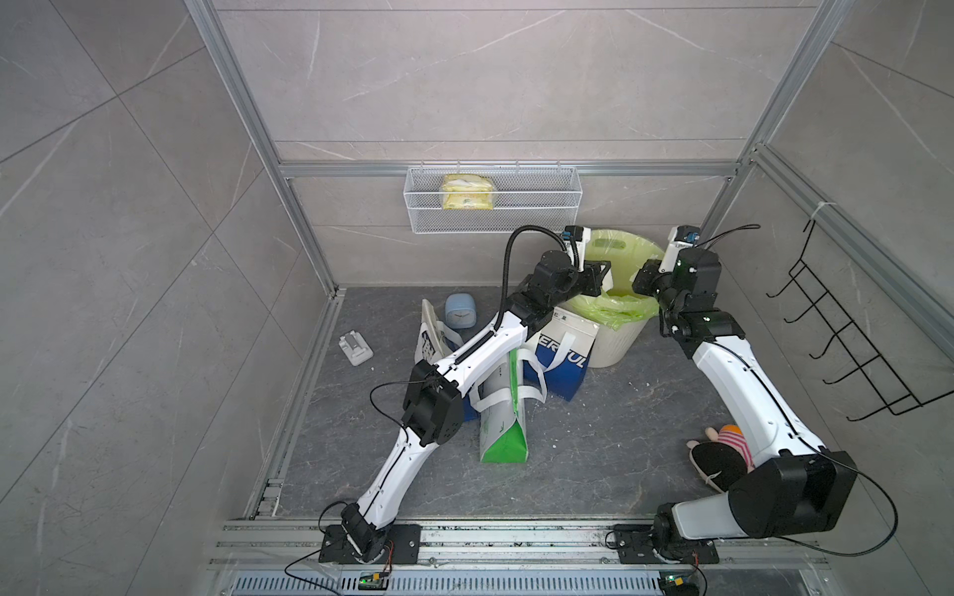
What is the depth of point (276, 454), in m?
0.923
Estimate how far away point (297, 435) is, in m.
0.912
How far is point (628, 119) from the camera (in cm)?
85.8
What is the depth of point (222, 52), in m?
0.735
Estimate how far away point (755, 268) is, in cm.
92.8
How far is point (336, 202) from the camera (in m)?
1.026
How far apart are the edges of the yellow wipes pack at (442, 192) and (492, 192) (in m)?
0.121
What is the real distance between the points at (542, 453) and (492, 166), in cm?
72.1
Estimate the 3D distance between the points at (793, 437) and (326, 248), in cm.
118.7
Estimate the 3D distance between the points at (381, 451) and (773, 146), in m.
1.196
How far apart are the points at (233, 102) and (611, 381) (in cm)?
113.5
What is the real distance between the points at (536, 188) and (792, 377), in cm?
74.3
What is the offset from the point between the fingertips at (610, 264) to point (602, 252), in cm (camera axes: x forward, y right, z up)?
16.2, 3.5, 5.5
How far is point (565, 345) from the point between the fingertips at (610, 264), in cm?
20.7
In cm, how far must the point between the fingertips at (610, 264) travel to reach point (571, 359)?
23.4
